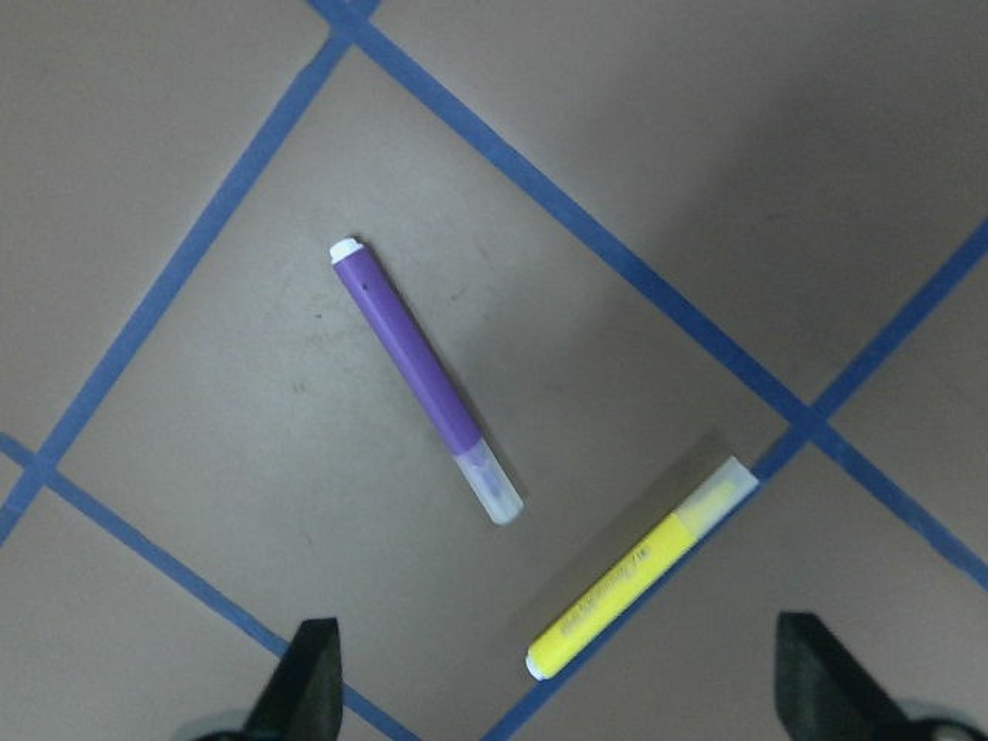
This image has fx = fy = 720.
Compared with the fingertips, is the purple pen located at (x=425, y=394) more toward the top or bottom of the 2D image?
top
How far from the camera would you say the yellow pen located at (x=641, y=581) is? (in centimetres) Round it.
31
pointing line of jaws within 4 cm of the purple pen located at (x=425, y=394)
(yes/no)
no
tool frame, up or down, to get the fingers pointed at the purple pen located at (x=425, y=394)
up
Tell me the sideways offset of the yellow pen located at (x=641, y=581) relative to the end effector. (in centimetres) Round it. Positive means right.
5
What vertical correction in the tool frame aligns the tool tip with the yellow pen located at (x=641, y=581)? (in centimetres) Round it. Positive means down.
5
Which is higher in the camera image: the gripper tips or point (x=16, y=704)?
the gripper tips
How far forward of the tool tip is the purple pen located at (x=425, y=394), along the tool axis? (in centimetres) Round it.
14
